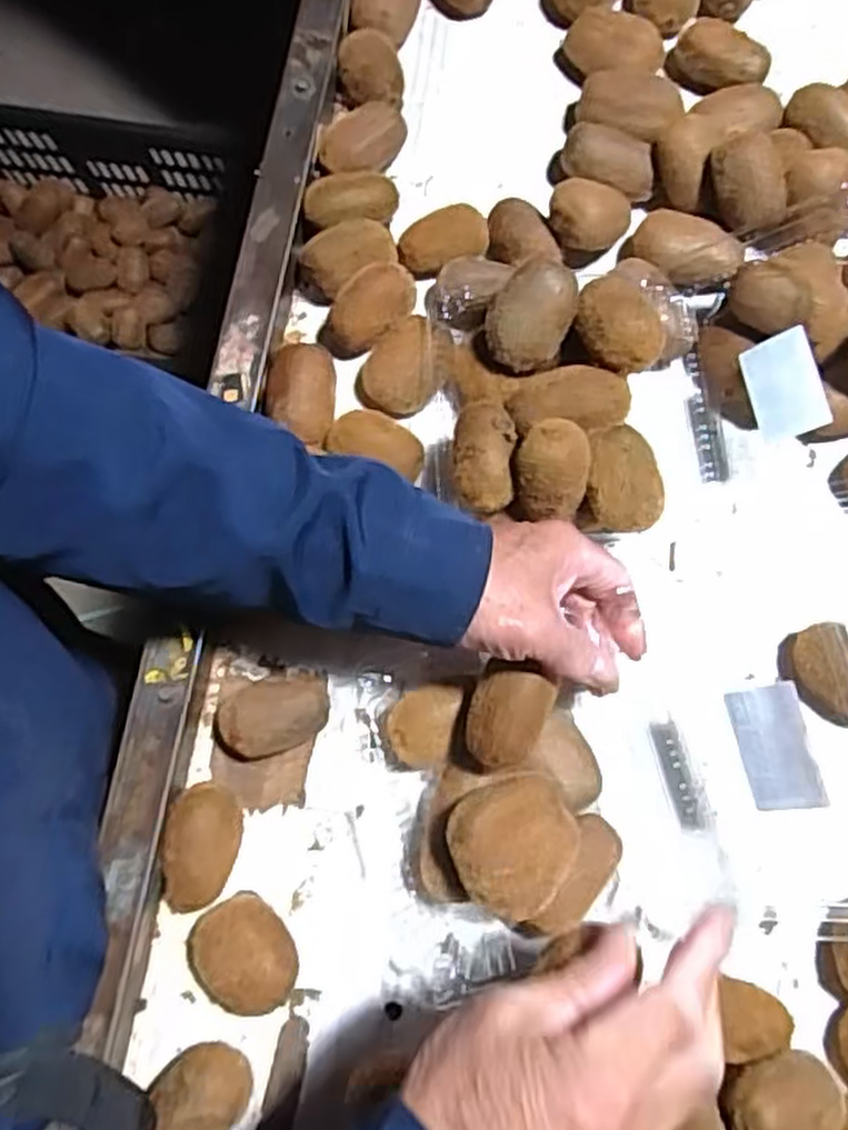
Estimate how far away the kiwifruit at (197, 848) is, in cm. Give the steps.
Edges: (211, 782), (189, 913)
Physical size ≈ 6.8 cm
Apparent size = √((211 - 189)² + (913 - 782)²) = 133 px
Focal length ≈ 840 px
Distance = focal length × physical size / apparent size = 840 × 6.8 / 133 = 42.9 cm
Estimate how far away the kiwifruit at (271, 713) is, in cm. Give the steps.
Edges: (213, 718), (327, 718)
Physical size ≈ 6.1 cm
Apparent size = 327 - 213 = 114 px
Distance = focal length × physical size / apparent size = 840 × 6.1 / 114 = 44.9 cm
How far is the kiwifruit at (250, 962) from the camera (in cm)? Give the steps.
Edges: (243, 893), (243, 1017)
Physical size ≈ 6.3 cm
Apparent size = 1017 - 893 = 124 px
Distance = focal length × physical size / apparent size = 840 × 6.3 / 124 = 42.7 cm
